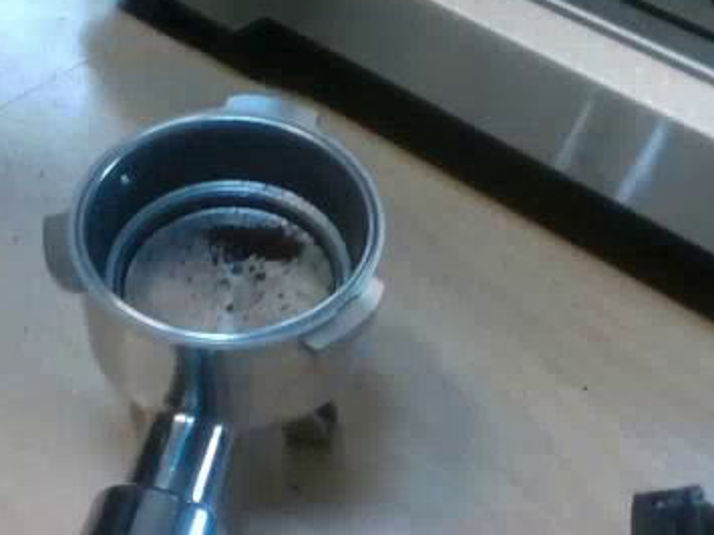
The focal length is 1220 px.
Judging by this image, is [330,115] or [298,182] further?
[330,115]

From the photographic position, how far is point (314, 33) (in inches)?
13.56

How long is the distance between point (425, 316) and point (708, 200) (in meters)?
0.072

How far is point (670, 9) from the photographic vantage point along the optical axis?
312mm

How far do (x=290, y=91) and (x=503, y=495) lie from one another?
155 millimetres

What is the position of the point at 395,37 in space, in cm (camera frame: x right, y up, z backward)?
(1.0, 6.1, -32.8)

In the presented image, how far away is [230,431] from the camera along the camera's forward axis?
0.229 m

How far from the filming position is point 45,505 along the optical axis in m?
0.258

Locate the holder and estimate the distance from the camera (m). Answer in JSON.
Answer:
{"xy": [226, 258], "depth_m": 0.249}

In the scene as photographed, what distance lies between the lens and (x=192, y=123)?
0.804 ft

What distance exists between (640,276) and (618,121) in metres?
0.048

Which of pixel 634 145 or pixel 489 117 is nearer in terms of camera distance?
pixel 634 145

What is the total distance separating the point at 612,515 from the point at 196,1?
194 millimetres

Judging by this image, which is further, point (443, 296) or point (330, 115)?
point (330, 115)

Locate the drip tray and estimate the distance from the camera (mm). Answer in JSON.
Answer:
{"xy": [503, 9], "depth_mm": 313}

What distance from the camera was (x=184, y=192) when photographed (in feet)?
0.827

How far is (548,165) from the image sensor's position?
31.2 centimetres

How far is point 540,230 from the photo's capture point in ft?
1.103

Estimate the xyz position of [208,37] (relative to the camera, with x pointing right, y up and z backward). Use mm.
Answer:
(-47, 73, -391)
